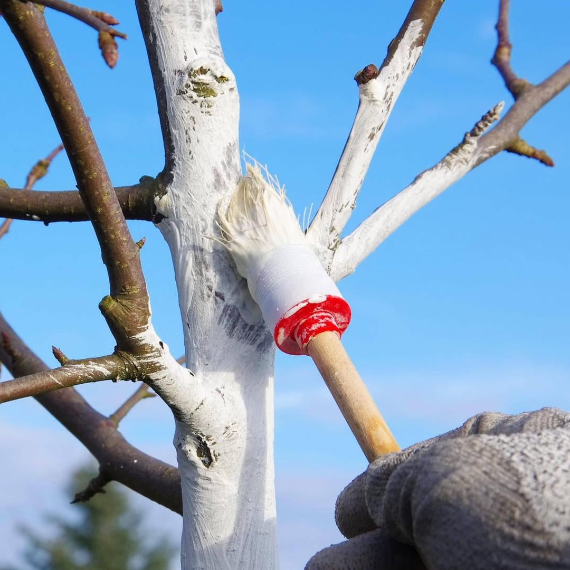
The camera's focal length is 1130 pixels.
I'd like to know the width of the wooden brush handle at (351, 396). Report lengths in cm. Digits only.
Answer:
1.3
Give me the depth of the wooden brush handle at (351, 396). Report lengths in cm. Digits only.
Answer:
45.2
I'd like the distance from the camera to the white painted branch at (363, 143). Report lengths in cm. Digits only.
Answer:
52.9
